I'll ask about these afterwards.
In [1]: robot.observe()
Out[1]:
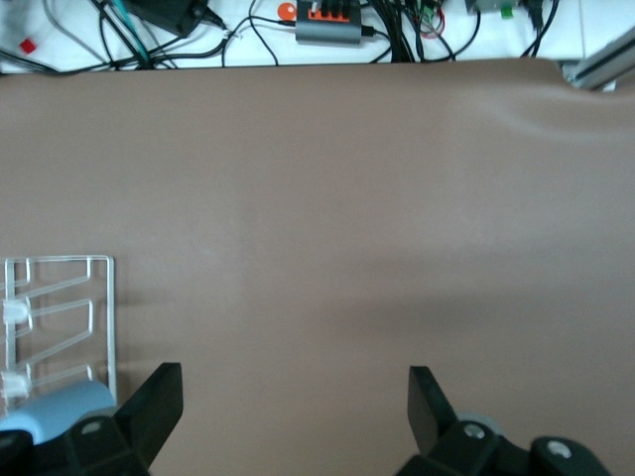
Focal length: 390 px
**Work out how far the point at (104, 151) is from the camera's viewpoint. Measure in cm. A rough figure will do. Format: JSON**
{"value_cm": 52}

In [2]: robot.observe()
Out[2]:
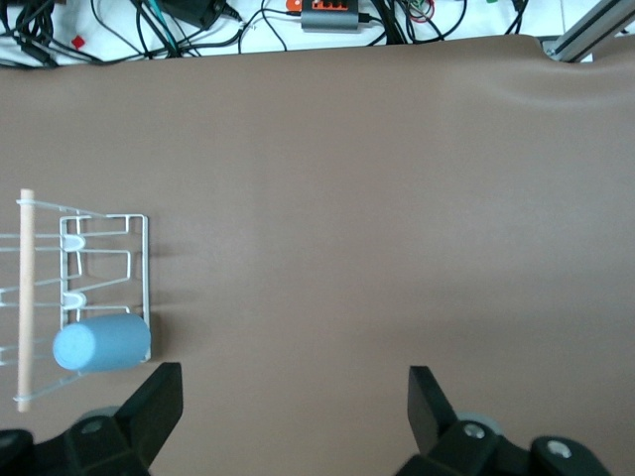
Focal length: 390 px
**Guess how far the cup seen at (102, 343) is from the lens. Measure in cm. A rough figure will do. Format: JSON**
{"value_cm": 45}

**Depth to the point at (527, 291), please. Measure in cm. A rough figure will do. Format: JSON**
{"value_cm": 61}

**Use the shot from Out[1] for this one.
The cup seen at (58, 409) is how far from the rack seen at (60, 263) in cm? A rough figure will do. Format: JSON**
{"value_cm": 21}

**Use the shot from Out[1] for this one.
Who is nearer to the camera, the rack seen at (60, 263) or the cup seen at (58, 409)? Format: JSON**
{"value": "cup"}

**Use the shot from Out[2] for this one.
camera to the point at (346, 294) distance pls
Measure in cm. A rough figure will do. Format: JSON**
{"value_cm": 60}

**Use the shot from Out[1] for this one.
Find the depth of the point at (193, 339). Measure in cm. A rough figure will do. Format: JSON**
{"value_cm": 52}

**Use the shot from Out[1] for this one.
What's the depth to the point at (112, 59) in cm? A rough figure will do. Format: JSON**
{"value_cm": 53}

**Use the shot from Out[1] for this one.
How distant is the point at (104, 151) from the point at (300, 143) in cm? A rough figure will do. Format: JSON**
{"value_cm": 27}

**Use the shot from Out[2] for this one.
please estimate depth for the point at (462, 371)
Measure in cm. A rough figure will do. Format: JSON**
{"value_cm": 60}

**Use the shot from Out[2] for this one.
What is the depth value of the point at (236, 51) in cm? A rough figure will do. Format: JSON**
{"value_cm": 63}

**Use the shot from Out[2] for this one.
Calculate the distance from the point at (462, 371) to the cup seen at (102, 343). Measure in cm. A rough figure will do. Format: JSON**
{"value_cm": 51}

